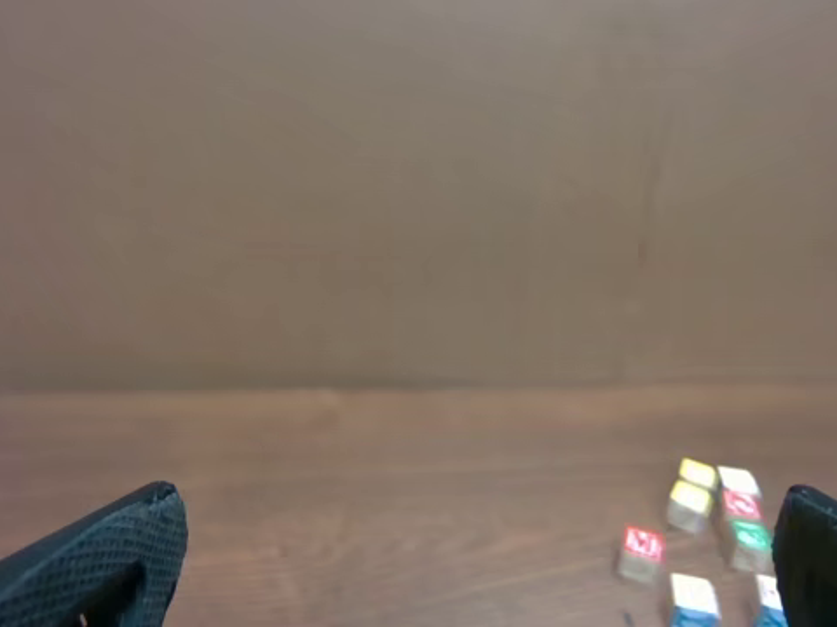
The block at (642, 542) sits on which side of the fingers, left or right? With the gripper as reference, the block at (642, 542) sits to the right.
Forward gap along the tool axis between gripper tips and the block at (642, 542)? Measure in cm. Measured along the approach axis, the fingertips are short of the block at (642, 542) by 27.7 cm.
